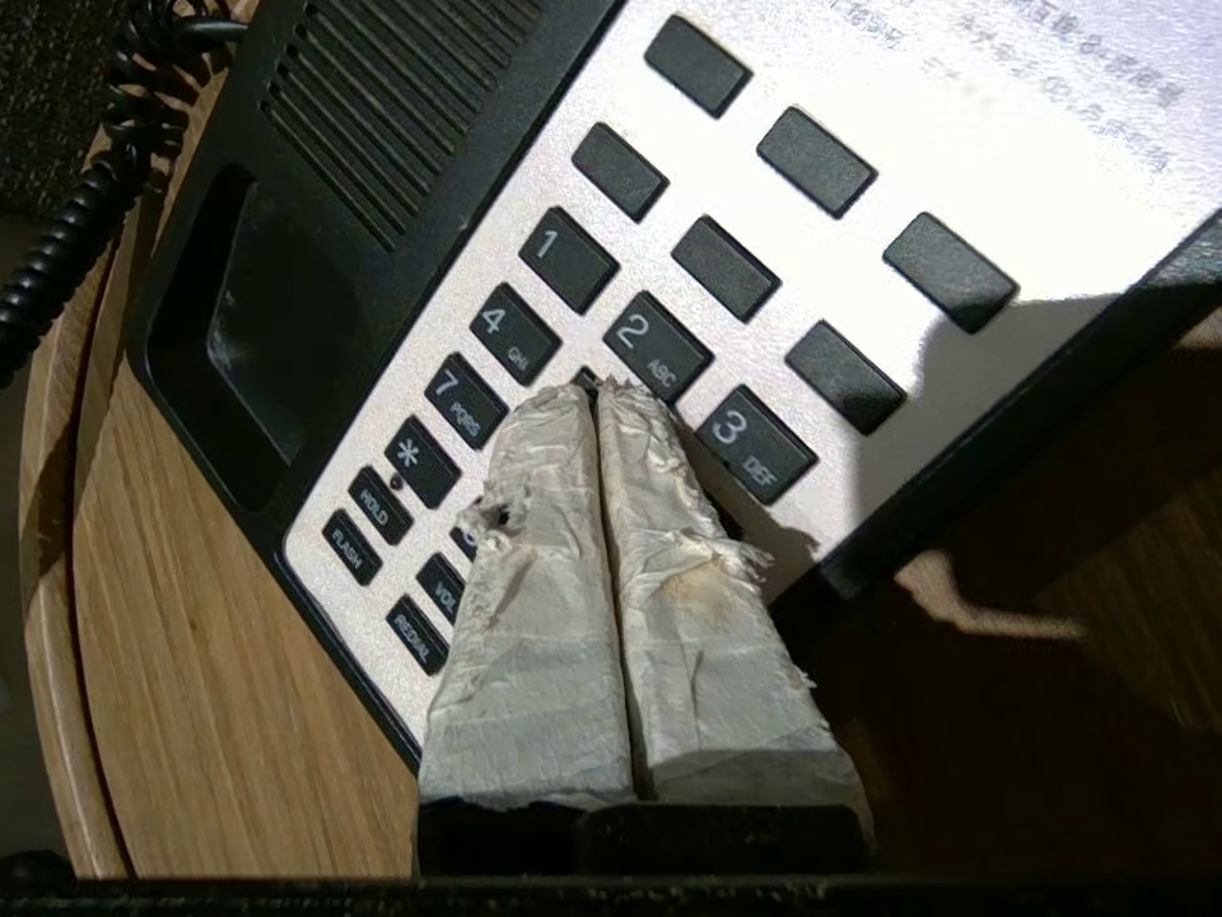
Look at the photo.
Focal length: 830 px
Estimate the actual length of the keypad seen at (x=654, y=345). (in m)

0.014 metres.

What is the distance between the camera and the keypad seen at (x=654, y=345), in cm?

11.8 centimetres.

